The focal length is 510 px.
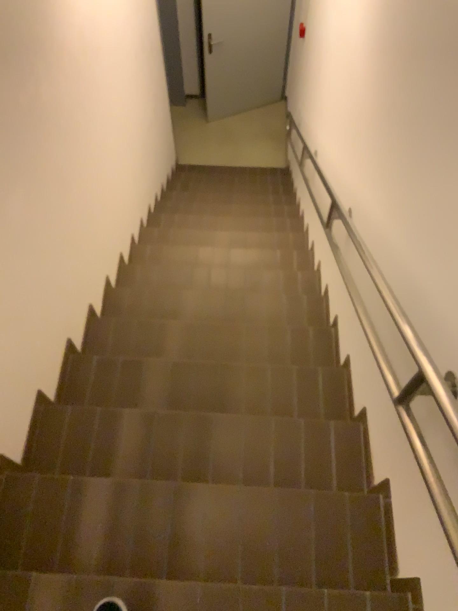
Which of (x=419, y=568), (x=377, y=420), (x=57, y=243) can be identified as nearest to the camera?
(x=419, y=568)

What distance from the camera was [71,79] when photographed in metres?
2.12

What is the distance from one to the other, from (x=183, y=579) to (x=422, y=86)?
146 cm

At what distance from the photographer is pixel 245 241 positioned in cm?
356

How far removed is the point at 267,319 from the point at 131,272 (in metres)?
0.95

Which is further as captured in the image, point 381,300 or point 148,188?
point 148,188

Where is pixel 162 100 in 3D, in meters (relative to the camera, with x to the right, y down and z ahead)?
(-0.59, -1.78, 4.59)

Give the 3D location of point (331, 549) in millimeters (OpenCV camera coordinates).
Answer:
(300, 723, 1484)

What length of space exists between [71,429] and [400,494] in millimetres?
1143

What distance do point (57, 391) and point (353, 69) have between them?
6.04 ft

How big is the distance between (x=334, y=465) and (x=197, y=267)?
66.3 inches

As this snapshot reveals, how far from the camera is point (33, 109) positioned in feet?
5.68

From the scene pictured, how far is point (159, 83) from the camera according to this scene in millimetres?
4492

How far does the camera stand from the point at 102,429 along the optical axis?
1886 mm

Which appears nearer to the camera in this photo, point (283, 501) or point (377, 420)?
point (283, 501)

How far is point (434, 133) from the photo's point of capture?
1.26 m

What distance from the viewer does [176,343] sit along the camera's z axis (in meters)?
2.42

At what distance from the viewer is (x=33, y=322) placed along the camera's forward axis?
5.81ft

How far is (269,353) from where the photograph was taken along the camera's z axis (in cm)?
236

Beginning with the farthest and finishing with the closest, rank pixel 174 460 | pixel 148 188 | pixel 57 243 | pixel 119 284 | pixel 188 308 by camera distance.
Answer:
pixel 148 188 → pixel 119 284 → pixel 188 308 → pixel 57 243 → pixel 174 460

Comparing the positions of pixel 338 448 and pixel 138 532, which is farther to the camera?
pixel 338 448

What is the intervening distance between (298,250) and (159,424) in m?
1.87

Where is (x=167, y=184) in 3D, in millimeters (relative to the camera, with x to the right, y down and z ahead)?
(-568, -1077, 4773)
